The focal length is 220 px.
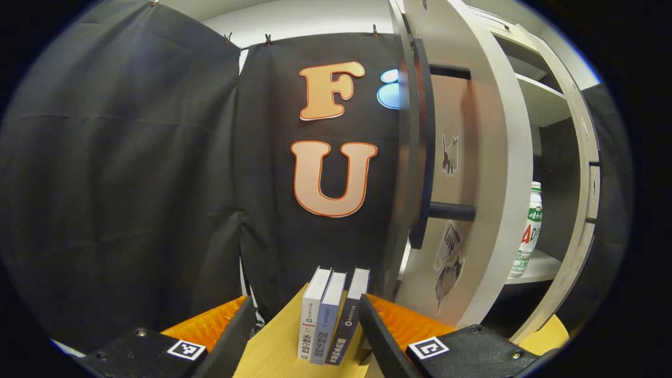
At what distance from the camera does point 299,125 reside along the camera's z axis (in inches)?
32.30

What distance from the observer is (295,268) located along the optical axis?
2.733 feet

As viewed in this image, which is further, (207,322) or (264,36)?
(264,36)

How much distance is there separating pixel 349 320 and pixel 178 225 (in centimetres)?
62.3

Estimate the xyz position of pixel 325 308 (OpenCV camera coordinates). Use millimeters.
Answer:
(-13, 243, 332)

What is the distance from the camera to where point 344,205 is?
2.591ft

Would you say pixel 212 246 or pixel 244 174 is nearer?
pixel 212 246

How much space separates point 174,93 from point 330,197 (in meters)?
0.738

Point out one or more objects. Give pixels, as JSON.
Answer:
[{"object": "bottle", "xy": [530, 229]}]

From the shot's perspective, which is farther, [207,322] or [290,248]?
[290,248]

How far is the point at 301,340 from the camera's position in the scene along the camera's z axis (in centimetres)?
36.6

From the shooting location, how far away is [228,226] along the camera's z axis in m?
0.765

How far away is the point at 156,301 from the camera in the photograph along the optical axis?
17.02 inches

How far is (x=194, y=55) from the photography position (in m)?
0.569

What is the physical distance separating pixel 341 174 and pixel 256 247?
49.5cm

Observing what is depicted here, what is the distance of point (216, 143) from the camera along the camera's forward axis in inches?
28.61

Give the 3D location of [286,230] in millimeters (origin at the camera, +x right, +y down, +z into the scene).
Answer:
(-196, 192, 836)

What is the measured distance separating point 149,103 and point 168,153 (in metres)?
0.215
